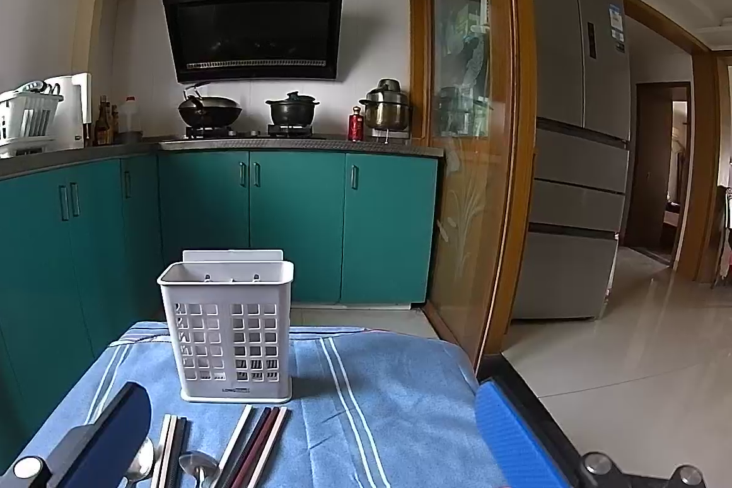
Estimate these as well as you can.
Q1. Is the white basket at (x=227, y=300) slimmer than 200 millimetres? Return JSON.
A1. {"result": true}

Q2. Which horizontal direction must the white basket at (x=227, y=300) itself travel to be centred in the picture? Return JSON.
A2. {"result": "right"}

Q3. Given the location of the pale chopstick at (x=283, y=414), what camera-frame translation (left/right, up/down, forward/back) would bring the white basket at (x=227, y=300) to it? Give it in mm. Use signs: + is right and up and forward. Return JSON.
A3. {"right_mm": 55, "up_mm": -133, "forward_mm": 26}

